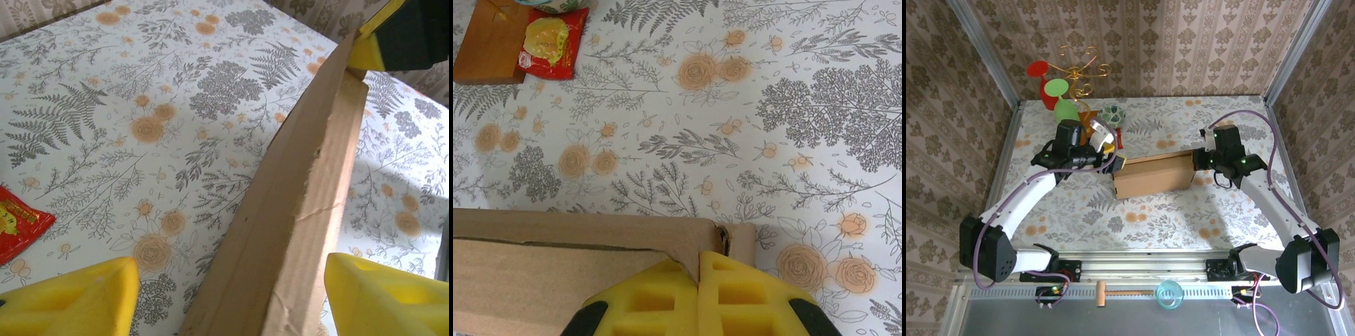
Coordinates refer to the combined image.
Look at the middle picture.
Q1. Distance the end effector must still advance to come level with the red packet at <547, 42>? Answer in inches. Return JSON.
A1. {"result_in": 13.1}

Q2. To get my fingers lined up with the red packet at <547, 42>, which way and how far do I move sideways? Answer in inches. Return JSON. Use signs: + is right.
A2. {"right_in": -7.3}

